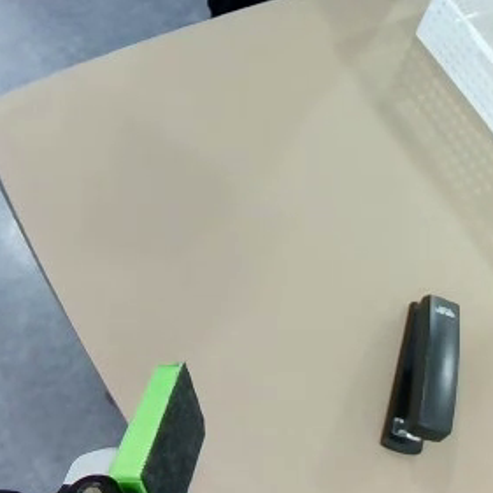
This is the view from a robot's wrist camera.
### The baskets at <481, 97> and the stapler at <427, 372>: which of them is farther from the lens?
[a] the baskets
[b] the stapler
[a]

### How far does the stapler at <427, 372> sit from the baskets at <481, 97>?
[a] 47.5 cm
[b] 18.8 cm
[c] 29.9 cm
[c]

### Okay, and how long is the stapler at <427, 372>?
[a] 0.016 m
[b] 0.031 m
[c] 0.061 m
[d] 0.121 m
[d]

